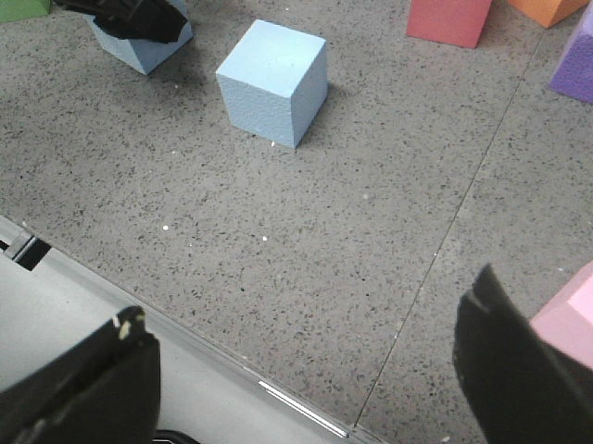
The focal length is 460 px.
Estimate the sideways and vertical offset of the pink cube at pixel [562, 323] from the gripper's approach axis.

0.14 metres right, 0.07 metres down

